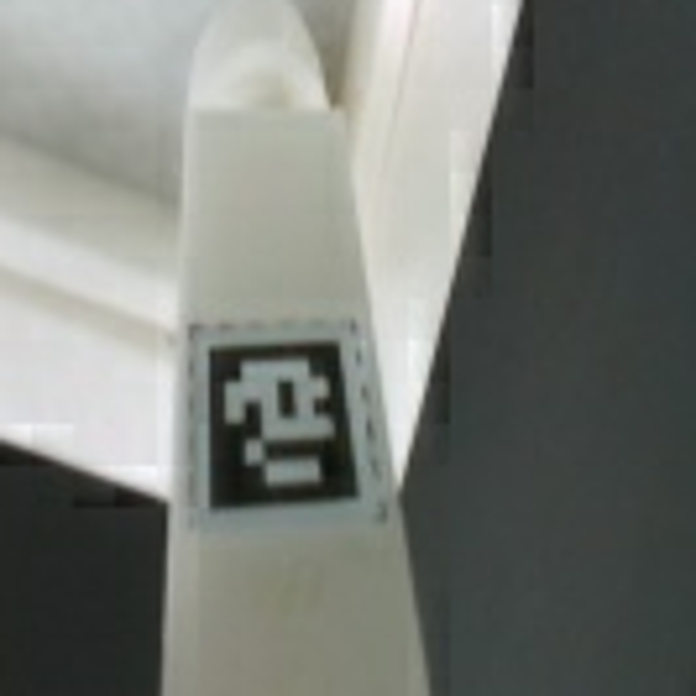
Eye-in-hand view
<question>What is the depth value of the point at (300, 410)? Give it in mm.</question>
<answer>120</answer>
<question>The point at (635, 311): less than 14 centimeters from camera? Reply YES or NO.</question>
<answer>NO</answer>
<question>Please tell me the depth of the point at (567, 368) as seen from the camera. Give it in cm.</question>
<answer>23.7</answer>
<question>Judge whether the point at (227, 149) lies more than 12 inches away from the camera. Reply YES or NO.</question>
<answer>NO</answer>
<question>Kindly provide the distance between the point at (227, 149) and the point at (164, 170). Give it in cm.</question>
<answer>5.3</answer>
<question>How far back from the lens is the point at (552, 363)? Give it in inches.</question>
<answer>9.3</answer>
